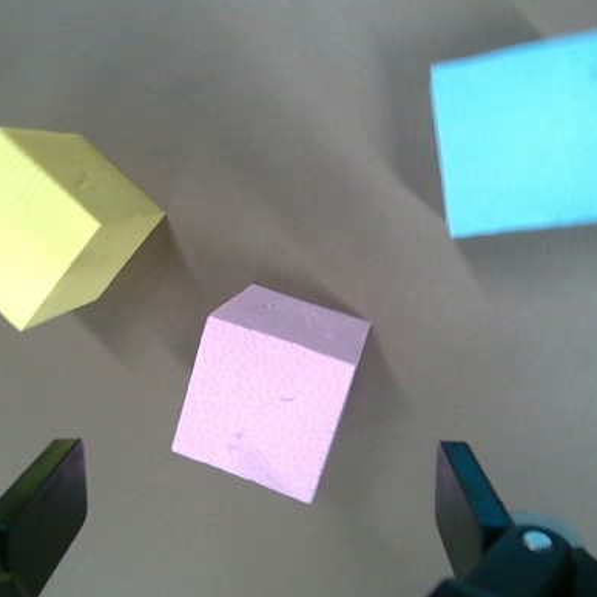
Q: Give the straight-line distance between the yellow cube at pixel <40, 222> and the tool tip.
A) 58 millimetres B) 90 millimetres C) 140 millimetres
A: C
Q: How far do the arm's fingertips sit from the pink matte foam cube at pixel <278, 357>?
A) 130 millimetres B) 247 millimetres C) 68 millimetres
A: C
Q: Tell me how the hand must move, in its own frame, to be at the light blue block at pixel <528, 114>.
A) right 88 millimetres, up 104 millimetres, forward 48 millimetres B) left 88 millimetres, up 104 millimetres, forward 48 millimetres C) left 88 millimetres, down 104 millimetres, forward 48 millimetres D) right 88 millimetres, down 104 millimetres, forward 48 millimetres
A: A
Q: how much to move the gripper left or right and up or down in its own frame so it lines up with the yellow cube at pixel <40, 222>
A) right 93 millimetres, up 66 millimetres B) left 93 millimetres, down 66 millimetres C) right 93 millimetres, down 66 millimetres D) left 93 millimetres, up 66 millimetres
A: D
